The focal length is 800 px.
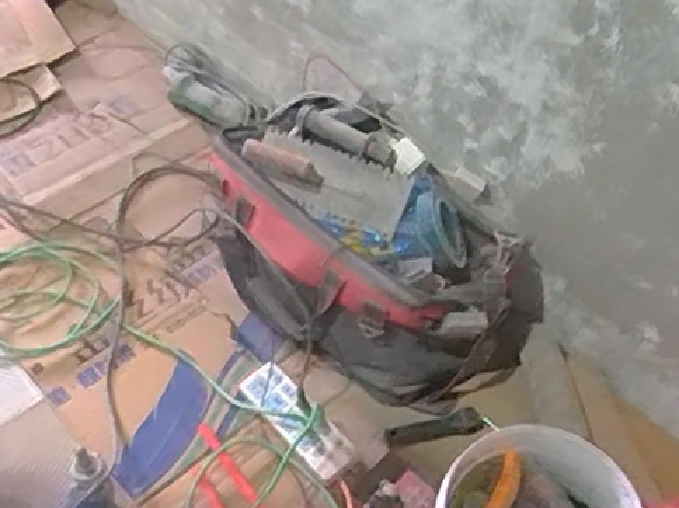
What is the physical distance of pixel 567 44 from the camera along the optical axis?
1071 mm

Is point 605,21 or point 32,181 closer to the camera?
point 605,21

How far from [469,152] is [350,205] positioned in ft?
0.715

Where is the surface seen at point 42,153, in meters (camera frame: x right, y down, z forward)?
(-0.600, -0.203, 1.617)

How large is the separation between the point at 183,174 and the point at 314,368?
1.623ft

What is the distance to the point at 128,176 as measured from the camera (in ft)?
5.211

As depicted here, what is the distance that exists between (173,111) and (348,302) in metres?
0.766

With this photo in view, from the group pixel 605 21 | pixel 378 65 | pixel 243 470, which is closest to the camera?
pixel 605 21

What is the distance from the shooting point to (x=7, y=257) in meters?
1.460

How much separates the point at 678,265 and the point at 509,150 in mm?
296

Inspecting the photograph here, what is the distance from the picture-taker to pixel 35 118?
1667 mm

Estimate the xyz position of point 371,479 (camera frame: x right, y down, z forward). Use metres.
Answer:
(0.047, 0.338, 1.196)

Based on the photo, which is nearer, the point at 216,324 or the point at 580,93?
the point at 580,93

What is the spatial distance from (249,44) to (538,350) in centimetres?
81.7

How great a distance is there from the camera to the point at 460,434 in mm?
1276

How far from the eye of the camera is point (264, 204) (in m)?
1.239

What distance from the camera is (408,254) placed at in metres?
1.214

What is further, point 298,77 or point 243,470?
point 298,77

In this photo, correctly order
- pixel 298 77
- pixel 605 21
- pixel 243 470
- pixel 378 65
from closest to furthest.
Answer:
pixel 605 21
pixel 243 470
pixel 378 65
pixel 298 77

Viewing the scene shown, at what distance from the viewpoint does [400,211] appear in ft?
4.062

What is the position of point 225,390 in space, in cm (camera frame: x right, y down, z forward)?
(-18.8, 22.5, 131.1)

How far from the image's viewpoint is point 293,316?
127.1cm

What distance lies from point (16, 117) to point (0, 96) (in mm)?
53
